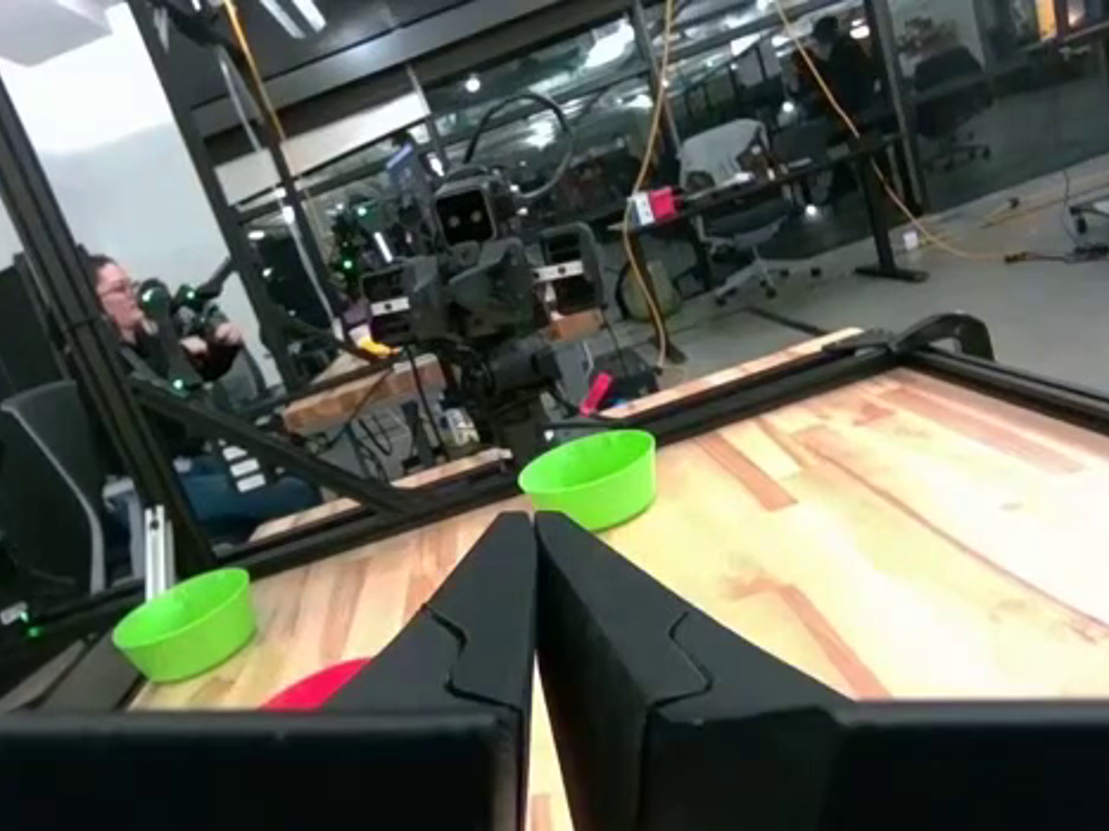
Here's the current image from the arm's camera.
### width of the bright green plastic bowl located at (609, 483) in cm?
10 centimetres

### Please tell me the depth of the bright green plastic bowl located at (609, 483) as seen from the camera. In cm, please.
60 centimetres

